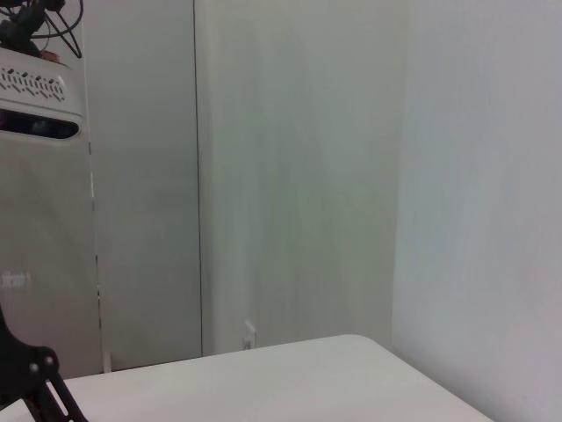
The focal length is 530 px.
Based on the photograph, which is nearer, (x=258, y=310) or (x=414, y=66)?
(x=414, y=66)

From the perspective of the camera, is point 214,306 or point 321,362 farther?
point 214,306

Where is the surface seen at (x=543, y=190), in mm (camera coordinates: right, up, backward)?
(275, 24, -576)

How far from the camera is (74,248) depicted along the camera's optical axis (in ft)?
4.71

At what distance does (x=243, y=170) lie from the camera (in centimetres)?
126.3

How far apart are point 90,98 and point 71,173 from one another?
0.662 ft

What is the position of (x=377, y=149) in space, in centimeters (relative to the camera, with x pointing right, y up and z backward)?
(14.1, 9.8, -83.0)

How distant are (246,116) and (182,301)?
64.5cm

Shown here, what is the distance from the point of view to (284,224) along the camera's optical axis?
3.686 feet

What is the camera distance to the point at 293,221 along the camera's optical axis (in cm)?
108.9

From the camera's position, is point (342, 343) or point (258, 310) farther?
point (258, 310)

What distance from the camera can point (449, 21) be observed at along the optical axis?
2.208ft

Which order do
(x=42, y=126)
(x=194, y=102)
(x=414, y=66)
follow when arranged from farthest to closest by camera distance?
(x=194, y=102), (x=414, y=66), (x=42, y=126)

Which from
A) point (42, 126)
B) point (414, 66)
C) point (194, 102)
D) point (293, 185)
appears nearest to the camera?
point (42, 126)

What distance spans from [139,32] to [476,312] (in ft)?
3.67

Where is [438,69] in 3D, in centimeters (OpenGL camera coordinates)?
(19.7, 18.6, -69.4)

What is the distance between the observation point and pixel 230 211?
4.440 feet

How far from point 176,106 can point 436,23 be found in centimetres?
92.8

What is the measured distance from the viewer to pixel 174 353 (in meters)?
1.60

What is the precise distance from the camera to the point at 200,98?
143.7 centimetres

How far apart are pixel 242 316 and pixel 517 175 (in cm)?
90.6

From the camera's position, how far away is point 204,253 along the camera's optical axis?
154.8cm

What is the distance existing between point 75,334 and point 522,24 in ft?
4.38
